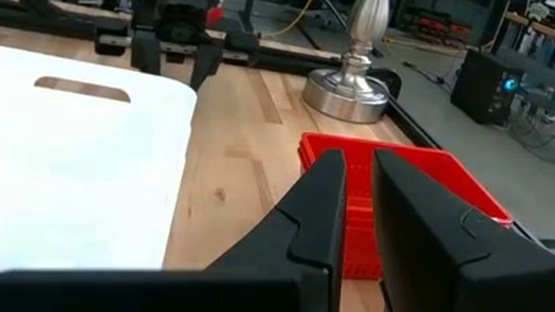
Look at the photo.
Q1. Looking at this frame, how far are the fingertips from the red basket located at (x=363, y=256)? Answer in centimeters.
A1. 26.1

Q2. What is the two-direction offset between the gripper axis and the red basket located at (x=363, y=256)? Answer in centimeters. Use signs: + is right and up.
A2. [1.9, -17.8]

